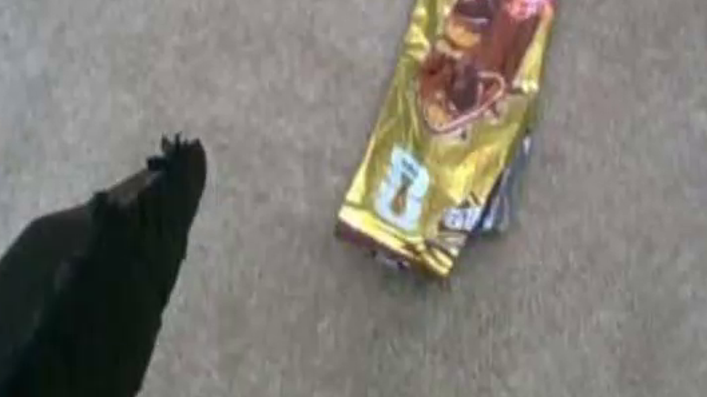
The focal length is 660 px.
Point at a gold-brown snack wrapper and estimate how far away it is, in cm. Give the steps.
Position in the image: (463, 62)
Edges: (402, 41), (540, 88)
Size in pixels = sqrt((540 - 402)^2 + (88 - 41)^2) = 146 px
Physical size: about 7.3 cm
Distance = focal length * physical size / size in pixels = 660 * 7.3 / 146 = 33.0 cm
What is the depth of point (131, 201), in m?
0.097
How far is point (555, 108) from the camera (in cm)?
34.1
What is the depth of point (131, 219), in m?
0.096
